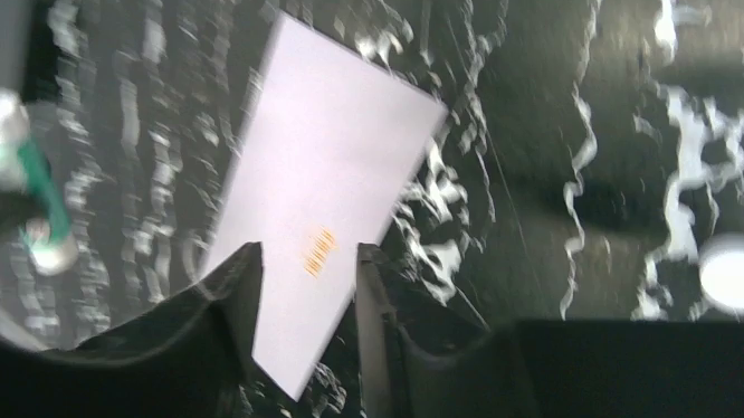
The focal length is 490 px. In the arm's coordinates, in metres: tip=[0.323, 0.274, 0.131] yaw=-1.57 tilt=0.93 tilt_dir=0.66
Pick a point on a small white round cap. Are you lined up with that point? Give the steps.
Small white round cap: pixel (736, 269)
Spot straight below the gripper: (458, 198)
Gap right in the picture ≈ 0.106 m
Gap up in the picture ≈ -0.010 m
Picture right, in the arm's axes = (cos(yaw), sin(yaw)) = (cos(-1.57), sin(-1.57)) = (0.001, -1.000)
Picture up, in the arm's axes = (-sin(yaw), cos(yaw)) = (1.000, 0.001)
Move = gap right × picture right + gap up × picture up = 0.106 × (0.001, -1.000) + (-0.010) × (1.000, 0.001) = (-0.010, -0.106) m
Target = tip + move = (0.323, 0.274) + (-0.010, -0.106) = (0.313, 0.168) m
Length of the move = √((-0.010)² + (-0.106)²) = 0.106 m
Lined up (within 0.02 m)? 0.106 ≥ 0.02, so no
